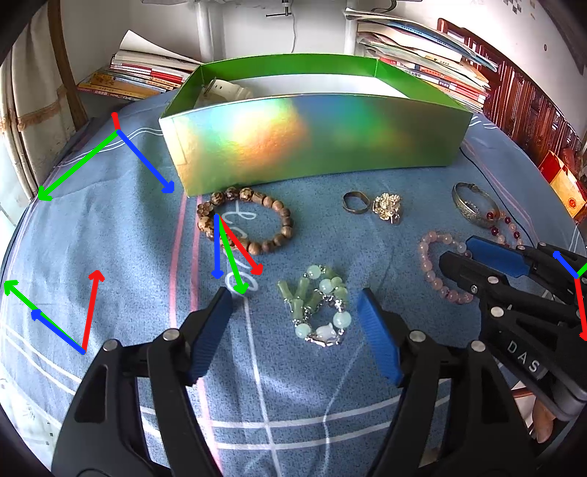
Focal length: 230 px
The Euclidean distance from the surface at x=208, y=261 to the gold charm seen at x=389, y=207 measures 5.1 inches.
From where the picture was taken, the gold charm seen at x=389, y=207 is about 5.9 inches away.
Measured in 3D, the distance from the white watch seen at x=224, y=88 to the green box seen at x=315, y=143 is 5.4 inches.
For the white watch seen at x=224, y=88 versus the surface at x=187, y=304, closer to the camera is the surface at x=187, y=304.
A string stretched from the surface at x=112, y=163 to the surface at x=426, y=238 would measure 14.0 inches.
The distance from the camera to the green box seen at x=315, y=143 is 6.1 inches.
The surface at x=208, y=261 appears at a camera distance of 5.4 inches.
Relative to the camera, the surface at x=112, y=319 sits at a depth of 4.2 inches.
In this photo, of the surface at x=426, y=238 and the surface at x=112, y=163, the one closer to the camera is the surface at x=426, y=238.
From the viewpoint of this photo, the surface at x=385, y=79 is 10.4 inches away.
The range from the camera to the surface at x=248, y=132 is 5.3 inches.
